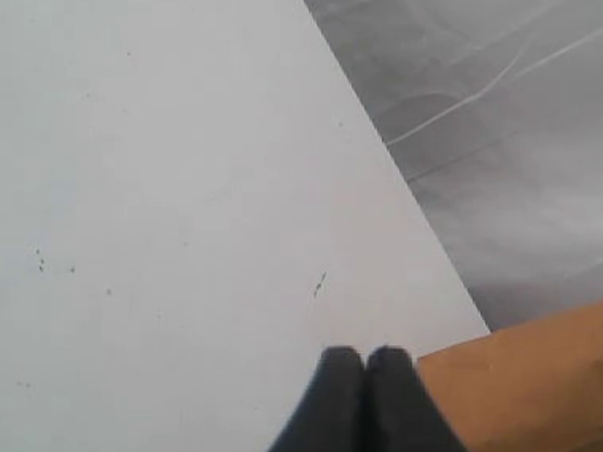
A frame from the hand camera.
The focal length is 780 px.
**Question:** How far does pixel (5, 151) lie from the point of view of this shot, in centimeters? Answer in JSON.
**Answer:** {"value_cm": 32.6}

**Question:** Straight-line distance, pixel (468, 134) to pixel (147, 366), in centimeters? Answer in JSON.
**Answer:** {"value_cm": 56.1}

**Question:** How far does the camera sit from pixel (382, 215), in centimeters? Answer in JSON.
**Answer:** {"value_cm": 66.5}

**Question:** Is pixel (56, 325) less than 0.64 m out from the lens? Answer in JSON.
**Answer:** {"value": true}

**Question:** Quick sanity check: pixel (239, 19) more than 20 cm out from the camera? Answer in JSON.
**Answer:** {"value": true}

